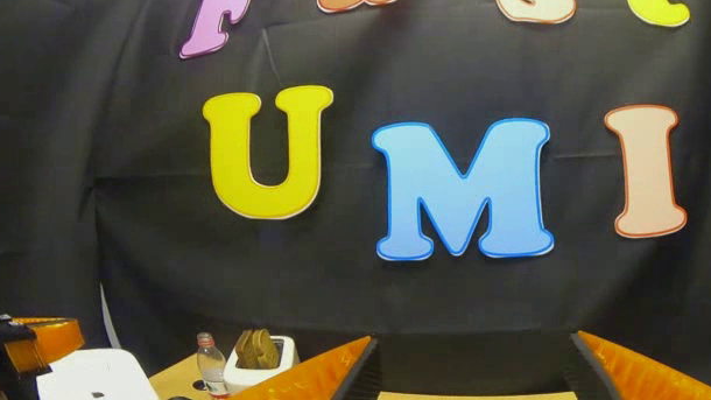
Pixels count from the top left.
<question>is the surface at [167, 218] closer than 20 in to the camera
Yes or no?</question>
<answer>no</answer>
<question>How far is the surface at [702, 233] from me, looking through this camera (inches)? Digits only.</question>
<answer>20.8</answer>
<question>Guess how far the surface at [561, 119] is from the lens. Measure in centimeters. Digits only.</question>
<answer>64.3</answer>
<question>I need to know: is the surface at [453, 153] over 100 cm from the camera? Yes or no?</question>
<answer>no</answer>
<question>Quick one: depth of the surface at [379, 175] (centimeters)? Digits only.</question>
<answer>75.7</answer>
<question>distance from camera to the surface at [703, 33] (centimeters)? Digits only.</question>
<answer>50.7</answer>
